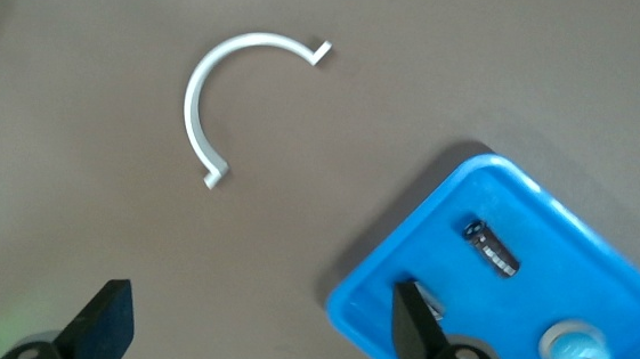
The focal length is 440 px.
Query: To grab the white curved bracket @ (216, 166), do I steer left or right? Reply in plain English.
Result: I'm going with left.
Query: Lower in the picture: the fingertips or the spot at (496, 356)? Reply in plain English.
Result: The spot at (496, 356) is lower in the picture.
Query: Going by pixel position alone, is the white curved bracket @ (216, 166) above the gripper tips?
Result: Yes.
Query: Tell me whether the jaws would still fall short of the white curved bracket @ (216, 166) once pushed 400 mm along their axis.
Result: no
